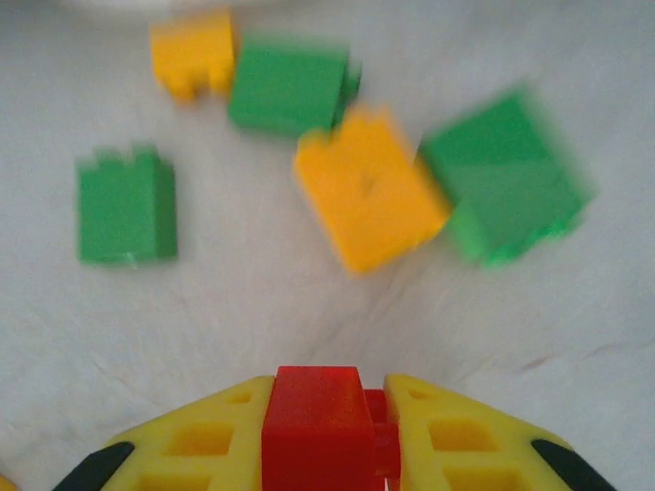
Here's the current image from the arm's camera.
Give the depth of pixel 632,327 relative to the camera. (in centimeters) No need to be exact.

13 cm

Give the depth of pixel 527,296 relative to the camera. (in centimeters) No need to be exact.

14 cm

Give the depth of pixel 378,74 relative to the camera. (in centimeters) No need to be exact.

15 cm

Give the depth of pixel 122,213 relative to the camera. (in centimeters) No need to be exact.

15 cm

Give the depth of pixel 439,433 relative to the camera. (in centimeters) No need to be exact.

7 cm

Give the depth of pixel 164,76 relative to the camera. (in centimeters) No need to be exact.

15 cm

